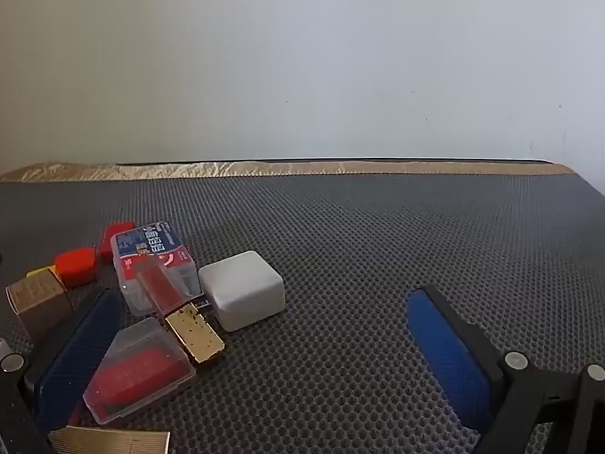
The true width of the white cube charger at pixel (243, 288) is 2.3 in.
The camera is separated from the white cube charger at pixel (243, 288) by 10.2 in.
